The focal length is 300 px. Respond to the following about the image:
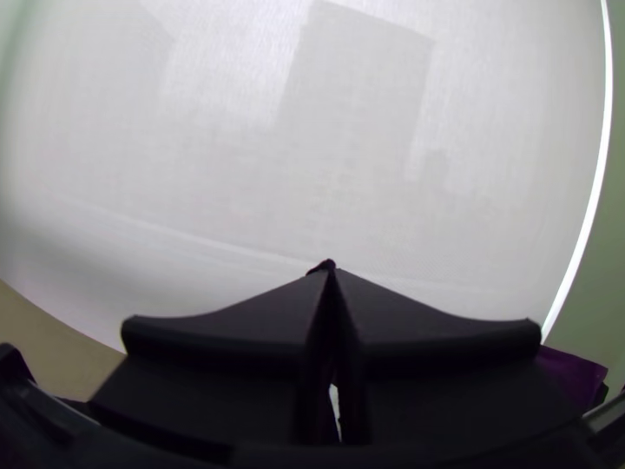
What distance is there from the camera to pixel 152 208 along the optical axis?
399 mm

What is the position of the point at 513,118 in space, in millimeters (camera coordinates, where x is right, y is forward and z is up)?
(345, 399, 191)

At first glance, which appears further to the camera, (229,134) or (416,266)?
(416,266)

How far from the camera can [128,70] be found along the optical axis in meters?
0.34

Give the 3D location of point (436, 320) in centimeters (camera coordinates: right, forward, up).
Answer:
(2.3, 5.2, -1.7)

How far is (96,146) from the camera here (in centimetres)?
36.5

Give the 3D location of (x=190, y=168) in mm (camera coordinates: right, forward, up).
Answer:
(-173, 388, 88)

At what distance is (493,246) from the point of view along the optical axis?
45.9cm

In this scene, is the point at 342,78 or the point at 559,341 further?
the point at 559,341

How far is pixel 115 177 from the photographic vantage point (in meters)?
0.38

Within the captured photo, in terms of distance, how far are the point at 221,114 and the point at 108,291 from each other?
35.9cm

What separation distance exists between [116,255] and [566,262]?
89.6 cm

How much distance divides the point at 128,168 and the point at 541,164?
706mm

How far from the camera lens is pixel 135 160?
37.8cm

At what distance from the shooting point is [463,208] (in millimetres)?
435

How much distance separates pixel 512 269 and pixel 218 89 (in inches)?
23.33

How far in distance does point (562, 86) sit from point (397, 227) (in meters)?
0.47

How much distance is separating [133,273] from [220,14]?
1.379ft

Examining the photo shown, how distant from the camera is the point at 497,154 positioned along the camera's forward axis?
414 millimetres

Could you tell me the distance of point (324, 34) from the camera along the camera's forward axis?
35.0cm

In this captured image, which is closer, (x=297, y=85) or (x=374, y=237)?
(x=297, y=85)
